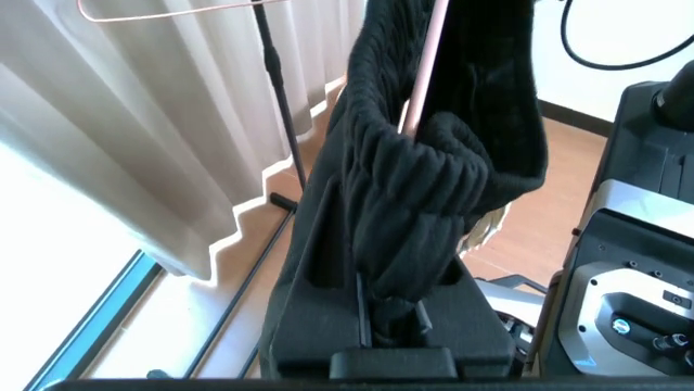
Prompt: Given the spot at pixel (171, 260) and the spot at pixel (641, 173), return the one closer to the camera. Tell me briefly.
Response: Pretty sure it's the spot at pixel (641, 173).

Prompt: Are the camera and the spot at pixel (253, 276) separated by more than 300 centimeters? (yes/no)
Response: no

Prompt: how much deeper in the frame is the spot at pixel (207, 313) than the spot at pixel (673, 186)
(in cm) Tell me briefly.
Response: Looks like 86.3 centimeters.

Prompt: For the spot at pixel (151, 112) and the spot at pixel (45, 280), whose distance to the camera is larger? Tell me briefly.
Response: My answer is the spot at pixel (45, 280).

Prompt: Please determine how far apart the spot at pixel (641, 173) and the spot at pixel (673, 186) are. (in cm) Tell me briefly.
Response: It comes to 3.8 centimeters.

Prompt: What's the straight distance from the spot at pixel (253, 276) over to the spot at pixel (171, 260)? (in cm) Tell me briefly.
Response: approx 32.7 centimeters

